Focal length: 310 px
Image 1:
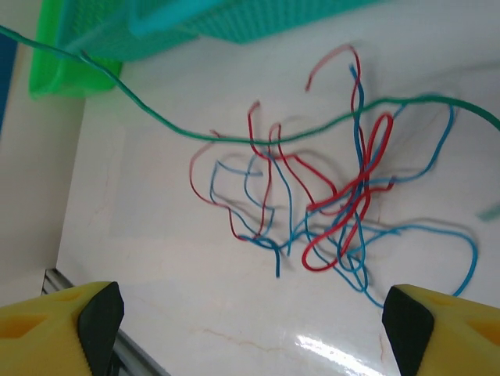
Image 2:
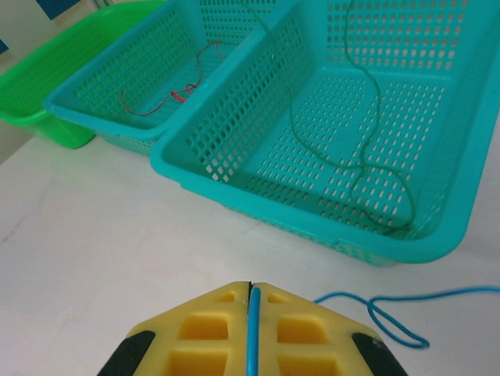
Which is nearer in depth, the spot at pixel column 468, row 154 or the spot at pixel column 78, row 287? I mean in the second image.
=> the spot at pixel column 468, row 154
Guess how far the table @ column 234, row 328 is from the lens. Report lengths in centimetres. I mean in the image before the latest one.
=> around 27.0 cm
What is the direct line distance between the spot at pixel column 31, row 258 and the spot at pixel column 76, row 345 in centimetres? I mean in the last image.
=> around 16.3 cm
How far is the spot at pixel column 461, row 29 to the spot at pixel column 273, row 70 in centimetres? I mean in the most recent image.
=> around 22.2 cm
